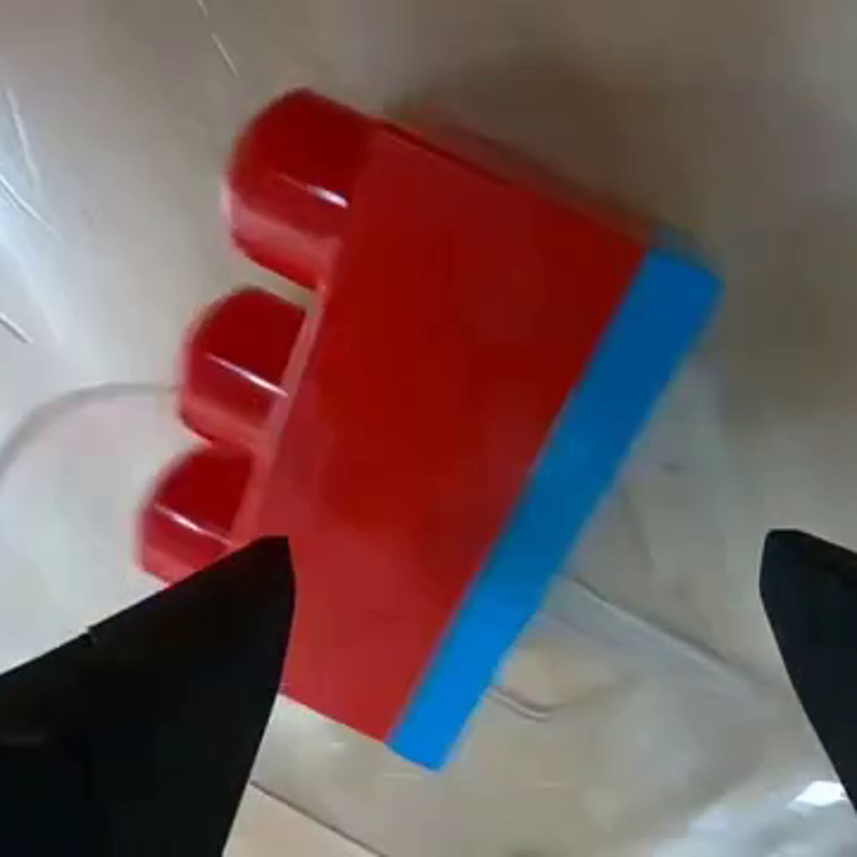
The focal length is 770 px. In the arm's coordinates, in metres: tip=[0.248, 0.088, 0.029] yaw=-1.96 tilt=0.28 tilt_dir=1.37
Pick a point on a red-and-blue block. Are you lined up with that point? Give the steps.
Red-and-blue block: at (439, 498)
Spot straight below the gripper: (548, 538)
Error right in the image: about -0.016 m
Error up in the image: about 0.005 m
Image right, in the arm's axes = (cos(yaw), sin(yaw)) = (cos(-1.96), sin(-1.96)) = (-0.379, -0.925)
Image up, in the arm's axes = (-sin(yaw), cos(yaw)) = (0.925, -0.379)
Move = error right * image right + error up * image up = -0.016 * (-0.379, -0.925) + 0.005 * (0.925, -0.379) = (0.011, 0.013) m
Goal = tip + move = (0.248, 0.088) + (0.011, 0.013) = (0.259, 0.101) m
Distance to move = sqrt(0.011^2 + 0.013^2) = 0.017 m
Lined up (within 0.02 m)? 0.017 < 0.02, so yes
